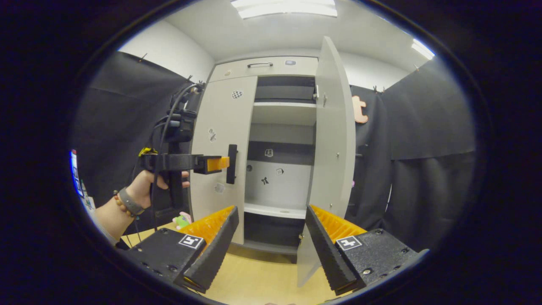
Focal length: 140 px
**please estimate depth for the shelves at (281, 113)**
roughly 54 cm

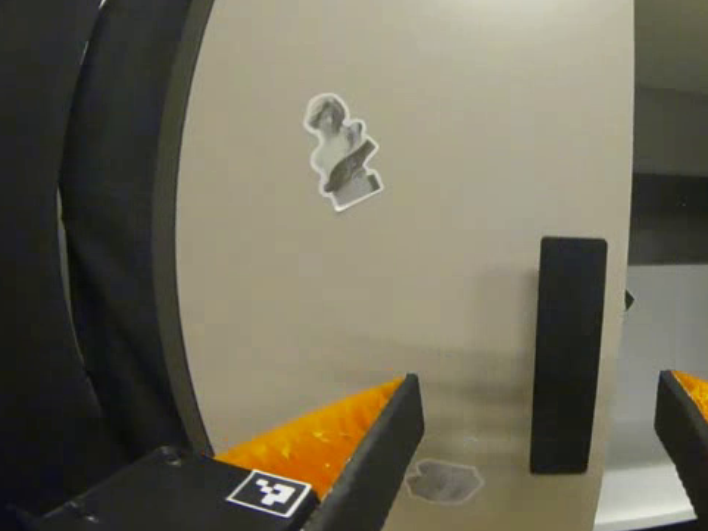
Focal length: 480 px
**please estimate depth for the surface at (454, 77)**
roughly 20 cm

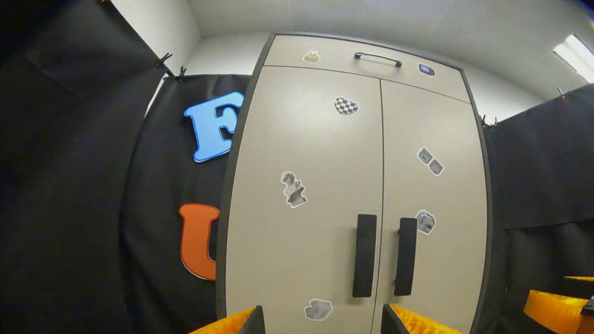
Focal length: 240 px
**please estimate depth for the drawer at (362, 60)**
roughly 47 cm

